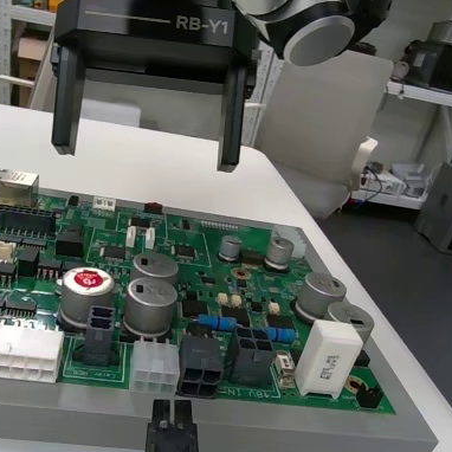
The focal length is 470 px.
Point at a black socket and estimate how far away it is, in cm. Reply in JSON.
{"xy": [200, 362], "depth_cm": 14.1}
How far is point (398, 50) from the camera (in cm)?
332.3
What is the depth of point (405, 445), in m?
0.15
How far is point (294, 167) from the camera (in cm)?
201.3
